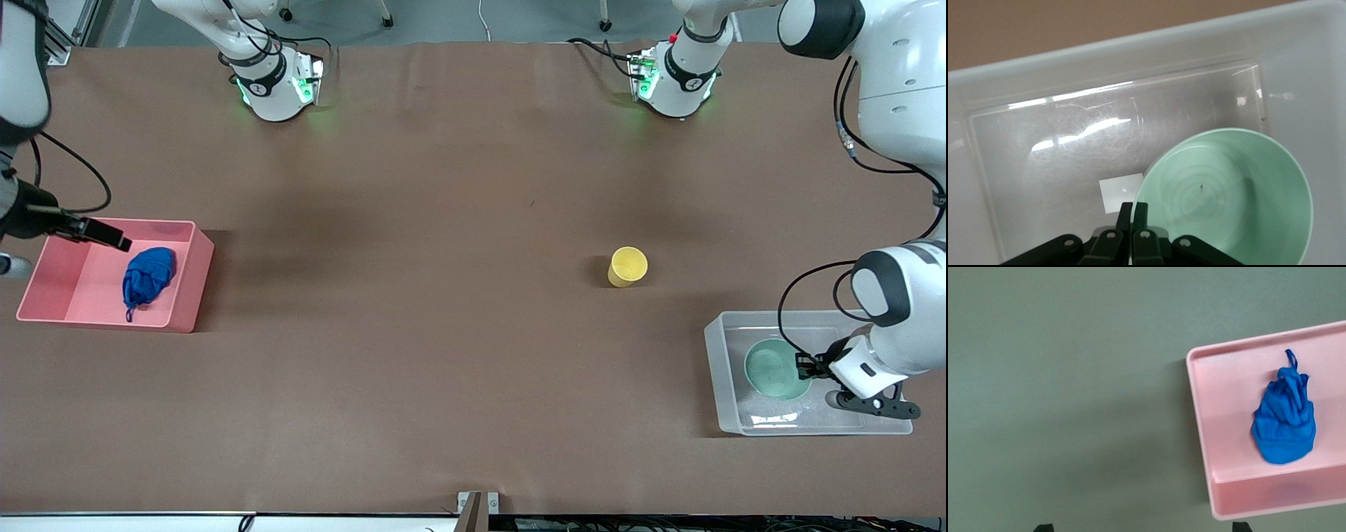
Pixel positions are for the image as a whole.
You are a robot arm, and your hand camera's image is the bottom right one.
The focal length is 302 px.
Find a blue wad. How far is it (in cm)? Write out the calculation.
Location: (1285, 422)
Endpoints: (1256, 410), (1313, 404)
Span in the image = sqrt((1313 - 1256)^2 + (410 - 404)^2) = 57 px
Real span ≈ 8.6 cm
Distance from the camera = focal length * real span / span in the image = 302 * 8.6 / 57 = 45.6 cm
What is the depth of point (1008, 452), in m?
0.53
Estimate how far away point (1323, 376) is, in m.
0.47
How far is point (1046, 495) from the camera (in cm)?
54.0
